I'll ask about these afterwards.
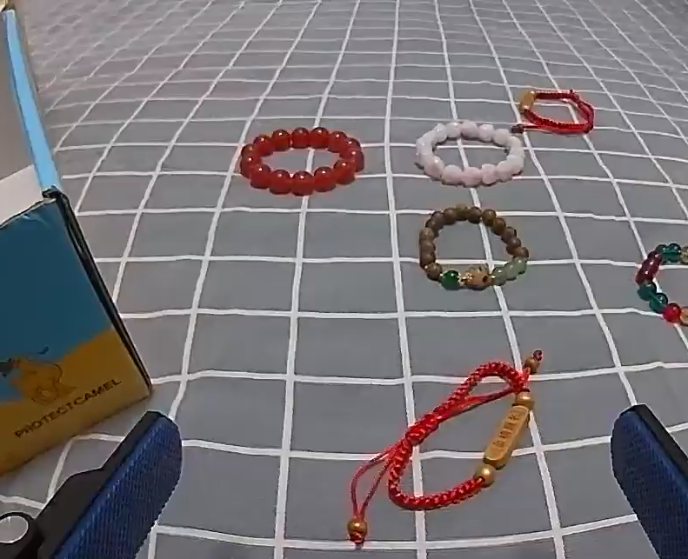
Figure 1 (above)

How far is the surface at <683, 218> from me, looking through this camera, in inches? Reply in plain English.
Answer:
Around 11.7 in.
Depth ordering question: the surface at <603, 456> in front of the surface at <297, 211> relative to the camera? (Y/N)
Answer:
Y
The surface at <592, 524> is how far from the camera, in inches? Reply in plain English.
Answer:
Estimated at 6.5 in.
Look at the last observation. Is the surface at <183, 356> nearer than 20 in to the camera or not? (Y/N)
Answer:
Y
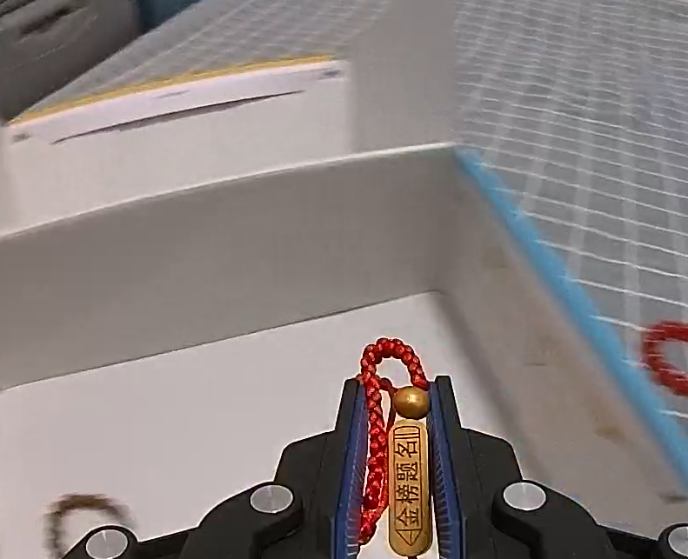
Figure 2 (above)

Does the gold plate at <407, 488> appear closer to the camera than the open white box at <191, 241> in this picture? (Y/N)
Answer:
Y
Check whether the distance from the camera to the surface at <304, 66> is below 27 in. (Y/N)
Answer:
Y
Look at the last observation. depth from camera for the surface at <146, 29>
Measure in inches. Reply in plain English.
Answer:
The surface at <146, 29> sits about 37.1 in away.
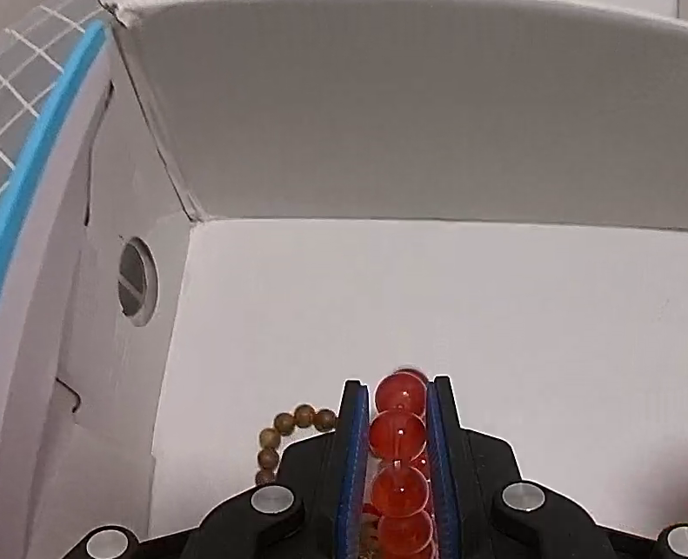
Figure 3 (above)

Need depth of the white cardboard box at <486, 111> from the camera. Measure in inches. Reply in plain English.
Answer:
The depth is 7.3 in.
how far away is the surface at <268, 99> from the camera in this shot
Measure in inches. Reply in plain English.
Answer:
About 7.4 in.
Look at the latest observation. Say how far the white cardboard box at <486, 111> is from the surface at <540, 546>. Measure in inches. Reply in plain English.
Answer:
6.3 in
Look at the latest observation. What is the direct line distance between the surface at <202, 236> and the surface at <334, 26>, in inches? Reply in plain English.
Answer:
Around 4.9 in, point to point.
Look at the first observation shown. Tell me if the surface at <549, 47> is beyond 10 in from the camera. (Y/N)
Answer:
Y
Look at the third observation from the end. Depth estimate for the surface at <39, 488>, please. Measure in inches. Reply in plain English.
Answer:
About 7.3 in from the camera.
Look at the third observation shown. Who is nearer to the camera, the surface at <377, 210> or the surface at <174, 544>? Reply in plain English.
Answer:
Looks like the surface at <174, 544>.
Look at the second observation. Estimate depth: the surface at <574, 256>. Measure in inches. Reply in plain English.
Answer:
Around 16.0 in.
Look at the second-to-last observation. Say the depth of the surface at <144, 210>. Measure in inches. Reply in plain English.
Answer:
That's 10.2 in.
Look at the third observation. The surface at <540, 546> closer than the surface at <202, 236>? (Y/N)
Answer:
Y
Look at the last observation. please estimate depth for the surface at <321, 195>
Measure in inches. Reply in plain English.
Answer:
The depth is 9.2 in.
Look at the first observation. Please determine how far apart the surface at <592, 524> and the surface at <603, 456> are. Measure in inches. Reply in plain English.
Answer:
They're about 1.2 in apart.
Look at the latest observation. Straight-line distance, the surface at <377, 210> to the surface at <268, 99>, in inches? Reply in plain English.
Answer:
About 3.0 in, straight-line.
